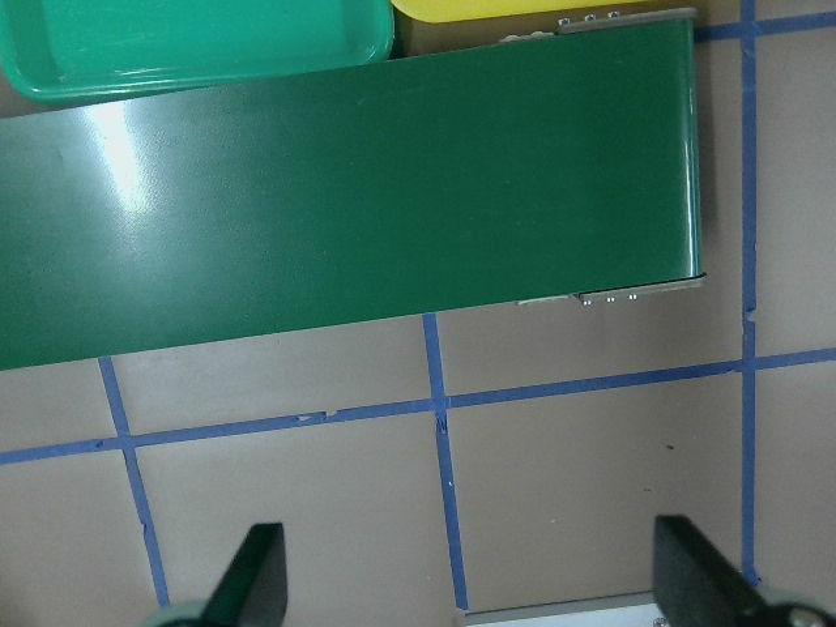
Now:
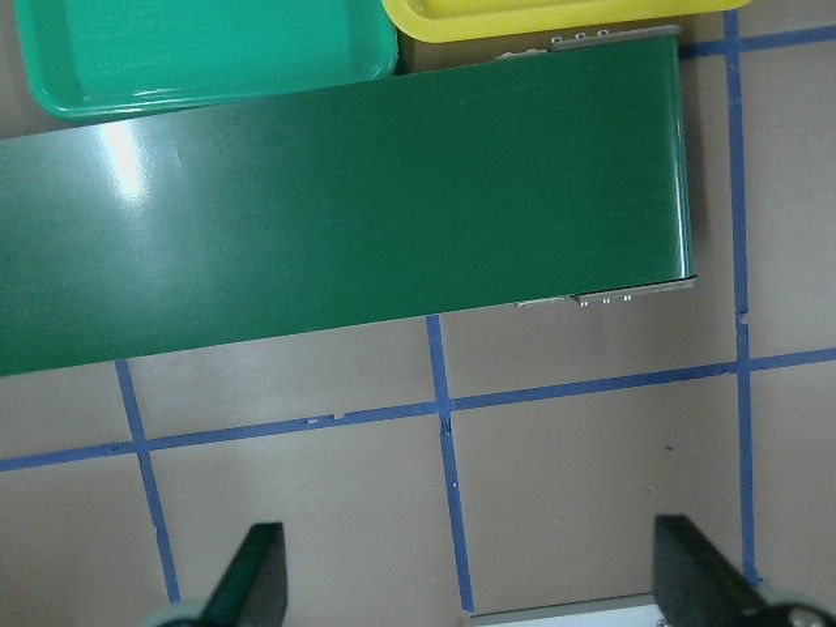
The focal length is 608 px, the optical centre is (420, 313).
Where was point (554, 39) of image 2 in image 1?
[562, 21]
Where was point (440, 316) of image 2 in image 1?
[438, 314]
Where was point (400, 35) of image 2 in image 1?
[397, 15]
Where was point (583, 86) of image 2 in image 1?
[592, 73]
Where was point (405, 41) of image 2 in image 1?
[402, 20]
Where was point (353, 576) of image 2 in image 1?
[345, 575]
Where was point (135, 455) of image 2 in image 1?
[119, 451]
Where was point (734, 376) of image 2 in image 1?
[739, 375]
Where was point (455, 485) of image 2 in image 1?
[450, 483]
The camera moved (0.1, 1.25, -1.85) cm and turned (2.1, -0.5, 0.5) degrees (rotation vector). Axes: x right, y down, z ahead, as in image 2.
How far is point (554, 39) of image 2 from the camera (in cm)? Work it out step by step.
Same point in image 1: (562, 21)
Lens distortion: small
Corrected for the turn = (562, 21) rotated by (-2.1, 0.5, -0.5) degrees = (563, 46)
Parallax in x = 563 - 554 = 9 px, too small to triangulate
Depth ~ 37.1 cm
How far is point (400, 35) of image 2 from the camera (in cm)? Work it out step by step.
Same point in image 1: (397, 15)
Lens distortion: small
Corrected for the turn = (397, 15) rotated by (-2.1, 0.5, -0.5) degrees = (400, 42)
Parallax in y = 42 - 35 = 7 px, too small to triangulate
Depth ~ 43.1 cm
